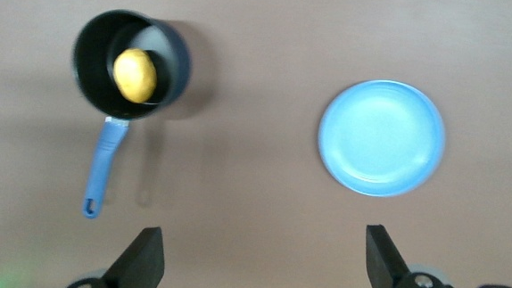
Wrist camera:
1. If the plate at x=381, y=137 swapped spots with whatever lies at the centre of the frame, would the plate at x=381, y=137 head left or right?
left
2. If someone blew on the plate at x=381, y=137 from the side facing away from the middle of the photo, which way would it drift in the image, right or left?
left
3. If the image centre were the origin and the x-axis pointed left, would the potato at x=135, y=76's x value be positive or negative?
positive
